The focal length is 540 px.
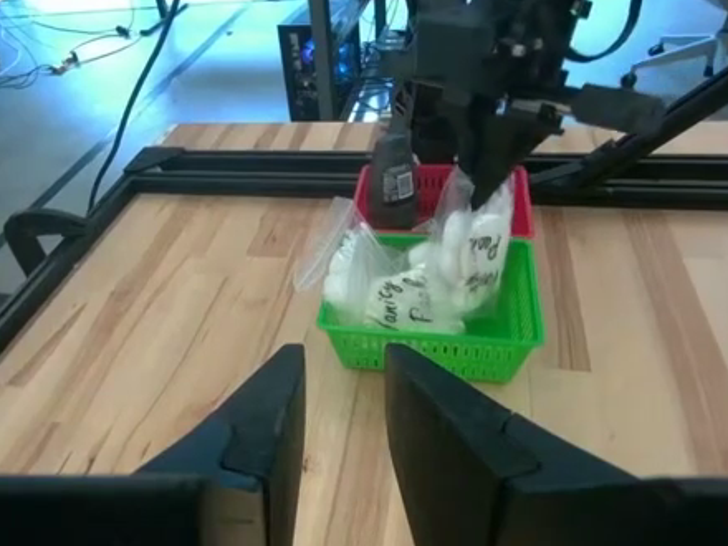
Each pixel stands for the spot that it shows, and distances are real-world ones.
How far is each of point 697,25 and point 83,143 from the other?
10.814ft

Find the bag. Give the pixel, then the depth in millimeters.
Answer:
[480,252], 389 millimeters

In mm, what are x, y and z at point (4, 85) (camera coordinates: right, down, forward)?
(-2534, -1327, 3494)

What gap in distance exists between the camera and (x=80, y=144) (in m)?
2.679

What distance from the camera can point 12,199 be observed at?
2.315 meters

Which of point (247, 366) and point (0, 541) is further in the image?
point (247, 366)

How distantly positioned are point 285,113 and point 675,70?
1897 millimetres

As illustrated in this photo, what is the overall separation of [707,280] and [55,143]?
305.8 centimetres

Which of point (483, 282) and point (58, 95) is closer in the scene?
point (483, 282)

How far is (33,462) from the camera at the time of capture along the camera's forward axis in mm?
364

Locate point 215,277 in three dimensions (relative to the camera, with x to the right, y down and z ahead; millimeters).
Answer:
(-146, 4, 513)

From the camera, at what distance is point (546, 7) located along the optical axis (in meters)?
0.319

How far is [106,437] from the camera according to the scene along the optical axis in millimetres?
380

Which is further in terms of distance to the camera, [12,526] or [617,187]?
[617,187]

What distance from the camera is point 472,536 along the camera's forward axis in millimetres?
68

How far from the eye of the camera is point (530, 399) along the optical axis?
395 mm

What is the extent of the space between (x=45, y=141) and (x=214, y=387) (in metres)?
2.966

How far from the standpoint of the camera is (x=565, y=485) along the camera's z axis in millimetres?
58
